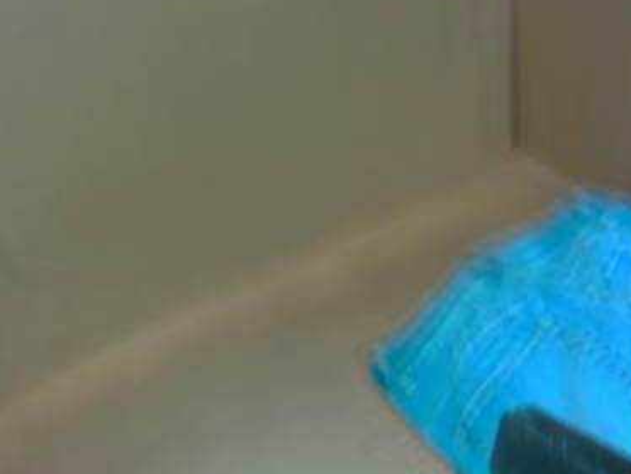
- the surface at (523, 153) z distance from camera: 80.0 cm
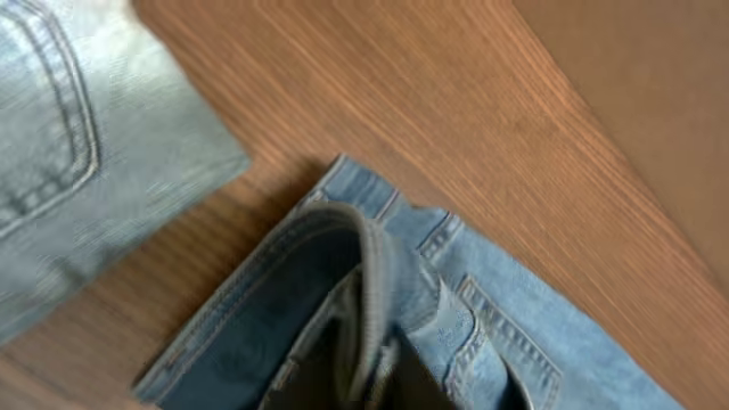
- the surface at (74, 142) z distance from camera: 14.7 cm
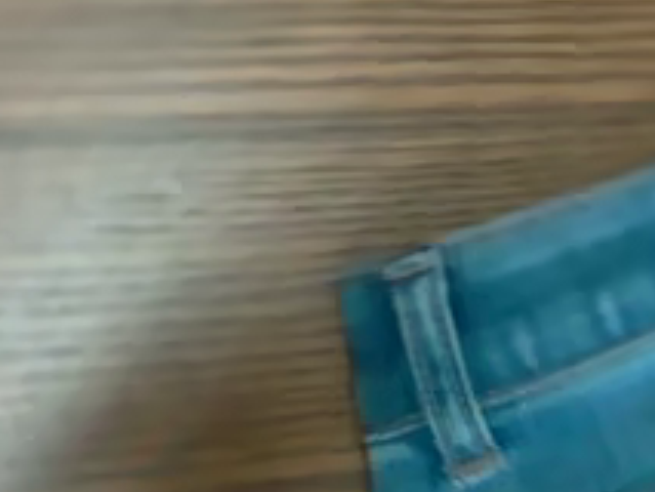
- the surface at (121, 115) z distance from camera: 23.2 cm
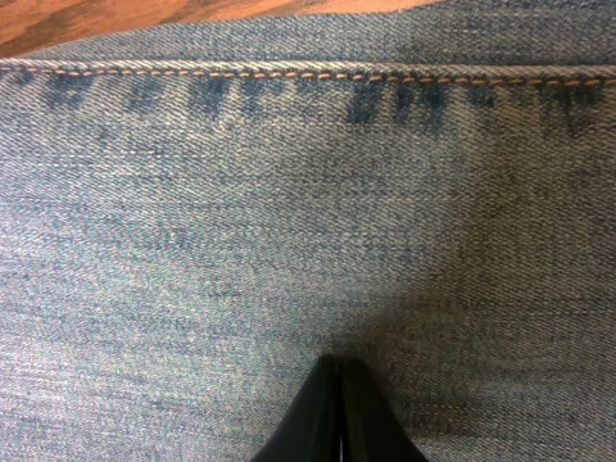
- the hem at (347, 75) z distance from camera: 7.8 cm
